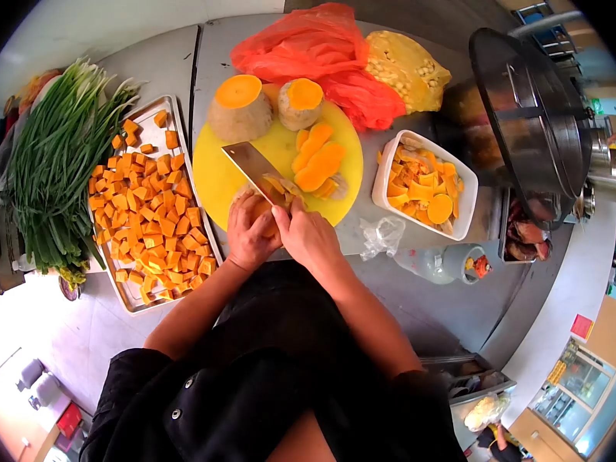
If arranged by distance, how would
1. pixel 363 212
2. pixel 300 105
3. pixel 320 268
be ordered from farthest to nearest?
pixel 363 212 → pixel 300 105 → pixel 320 268

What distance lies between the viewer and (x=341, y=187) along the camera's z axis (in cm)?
57.4

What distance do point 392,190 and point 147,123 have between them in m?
0.724

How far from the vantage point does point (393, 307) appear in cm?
172.0

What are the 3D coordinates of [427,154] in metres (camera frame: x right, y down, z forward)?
(0.326, -0.214, 0.571)

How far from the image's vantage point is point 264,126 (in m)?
0.501

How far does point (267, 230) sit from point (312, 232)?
0.310ft

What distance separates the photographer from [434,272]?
1074 mm

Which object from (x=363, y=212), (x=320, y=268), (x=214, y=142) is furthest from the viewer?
(x=363, y=212)

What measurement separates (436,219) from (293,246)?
434mm

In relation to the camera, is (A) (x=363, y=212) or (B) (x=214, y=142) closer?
(B) (x=214, y=142)

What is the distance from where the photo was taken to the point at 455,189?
1.997ft

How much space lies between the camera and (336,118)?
54.7 centimetres

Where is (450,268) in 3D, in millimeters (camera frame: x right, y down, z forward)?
(697, 171, 999)

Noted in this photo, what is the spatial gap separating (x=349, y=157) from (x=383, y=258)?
3.666 ft

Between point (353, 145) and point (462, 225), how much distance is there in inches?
15.90

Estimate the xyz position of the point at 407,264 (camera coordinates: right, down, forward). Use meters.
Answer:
(0.555, 0.180, 1.239)

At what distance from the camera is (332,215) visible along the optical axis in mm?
585

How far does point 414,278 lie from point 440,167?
1.231 m

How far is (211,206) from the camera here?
1.740ft

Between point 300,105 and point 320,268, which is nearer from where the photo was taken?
point 320,268

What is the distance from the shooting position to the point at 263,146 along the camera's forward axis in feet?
1.744
